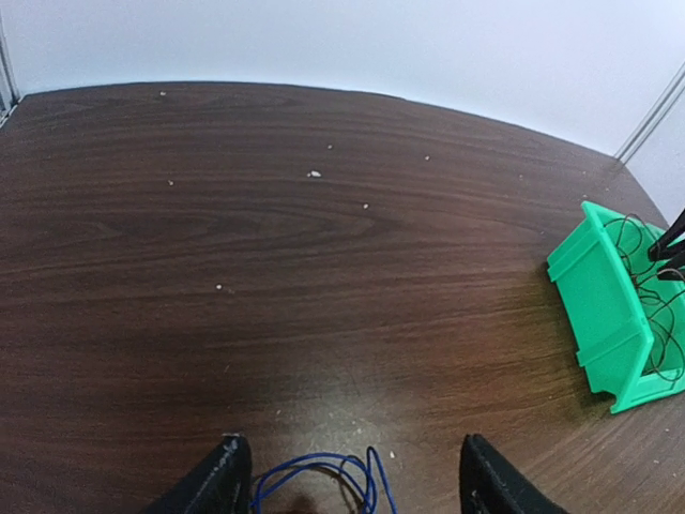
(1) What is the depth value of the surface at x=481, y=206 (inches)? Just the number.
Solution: 14.1
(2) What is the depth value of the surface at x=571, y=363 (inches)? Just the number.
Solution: 10.6
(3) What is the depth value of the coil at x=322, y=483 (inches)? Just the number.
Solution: 6.9
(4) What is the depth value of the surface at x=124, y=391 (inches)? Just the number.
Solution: 6.8
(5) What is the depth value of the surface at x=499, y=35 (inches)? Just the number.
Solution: 16.5
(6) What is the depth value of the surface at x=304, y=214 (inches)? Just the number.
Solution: 11.2
